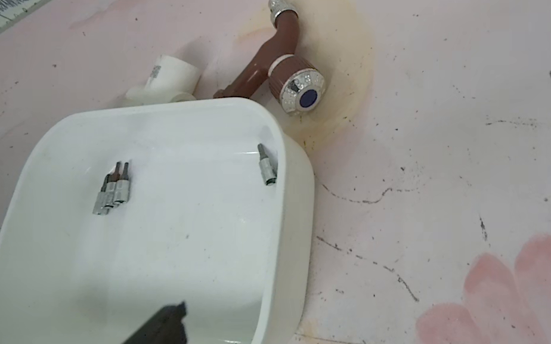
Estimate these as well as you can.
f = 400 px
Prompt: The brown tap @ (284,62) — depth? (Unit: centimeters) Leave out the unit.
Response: 30.2

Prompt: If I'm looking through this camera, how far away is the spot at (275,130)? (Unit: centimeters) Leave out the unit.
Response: 25.4

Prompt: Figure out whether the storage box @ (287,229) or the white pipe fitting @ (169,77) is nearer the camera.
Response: storage box

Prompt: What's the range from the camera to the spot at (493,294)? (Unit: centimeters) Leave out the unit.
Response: 22.8

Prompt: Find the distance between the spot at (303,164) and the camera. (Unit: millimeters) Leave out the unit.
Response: 279

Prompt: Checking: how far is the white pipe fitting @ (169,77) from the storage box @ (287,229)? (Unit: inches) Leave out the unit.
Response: 7.3

